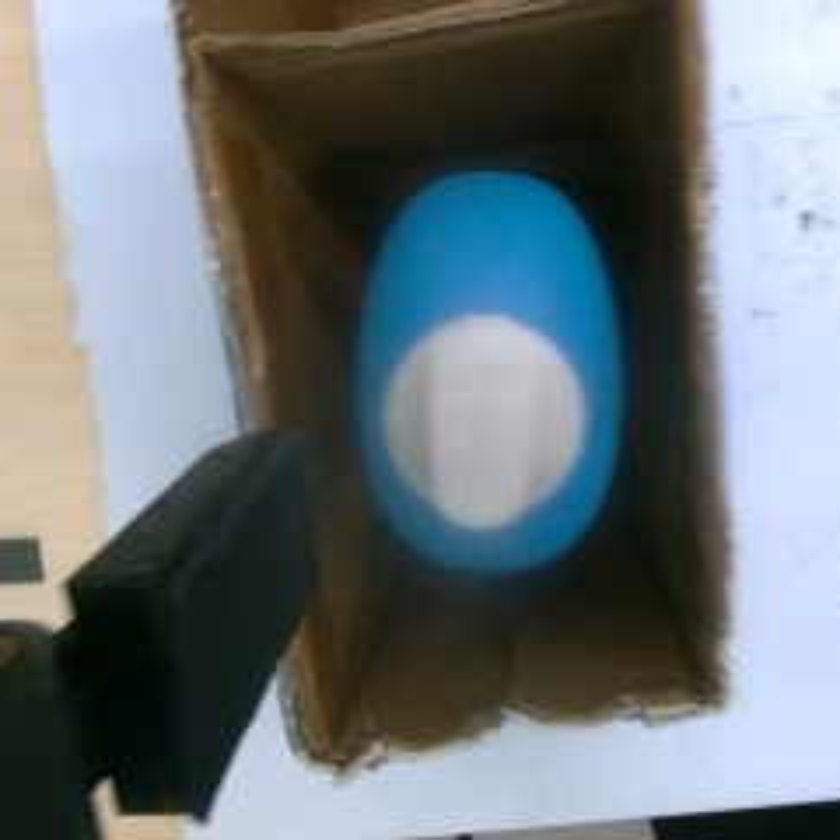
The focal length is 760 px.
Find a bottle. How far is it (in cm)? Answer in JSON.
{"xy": [491, 397], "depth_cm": 14.4}
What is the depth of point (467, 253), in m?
0.153
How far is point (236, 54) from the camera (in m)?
0.146
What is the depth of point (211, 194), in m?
0.148
